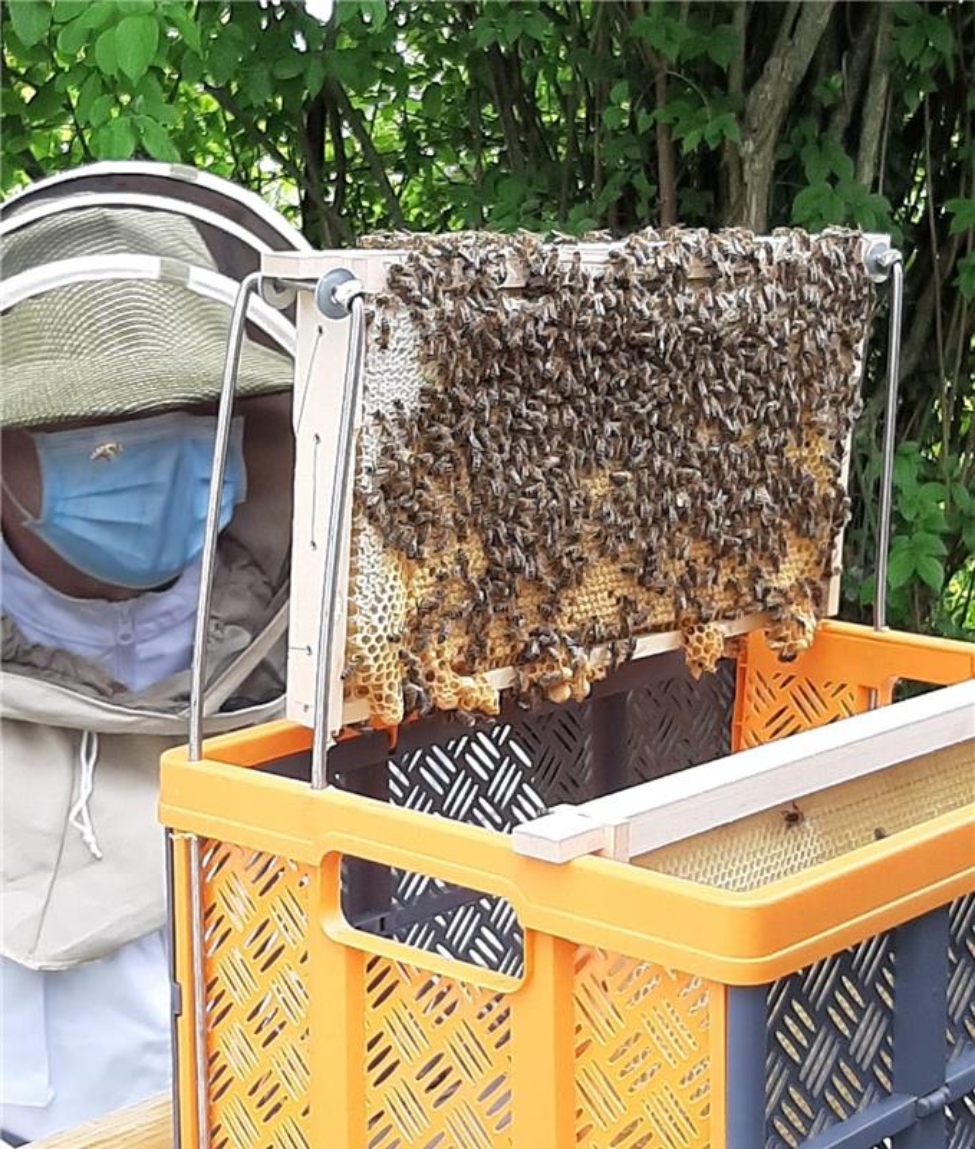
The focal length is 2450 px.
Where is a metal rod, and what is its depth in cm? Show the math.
Pixel: (338, 519)
Edges: (316, 786), (355, 282)
Apparent size = √((355 − 316)² + (786 − 282)²) = 506 px
Physical size ≈ 27.0 cm
Distance = focal length × physical size / apparent size = 2450 × 27.0 / 506 = 130.7 cm
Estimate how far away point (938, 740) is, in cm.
142.6
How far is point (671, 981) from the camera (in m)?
1.211
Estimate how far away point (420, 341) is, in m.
1.348
